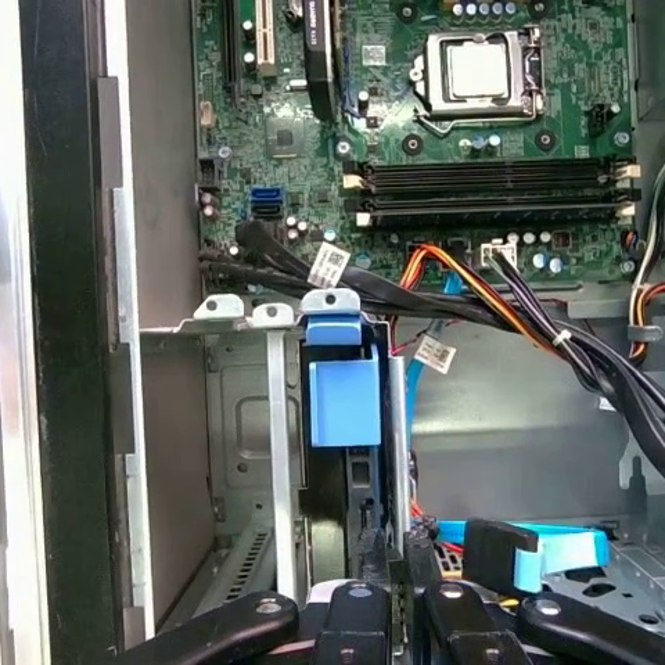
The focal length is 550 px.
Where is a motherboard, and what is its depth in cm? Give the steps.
Position in the image: (371, 128)
Endpoints: (198, 144), (632, 144)
Size in pixels = 632 − 198 = 434 px
True size ≈ 24.4 cm
Distance from the camera = focal length × true size ÷ size in pixels = 550 × 24.4 ÷ 434 = 30.9 cm
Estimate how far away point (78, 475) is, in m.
0.149
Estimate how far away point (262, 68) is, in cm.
29.6
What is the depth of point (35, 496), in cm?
32.3
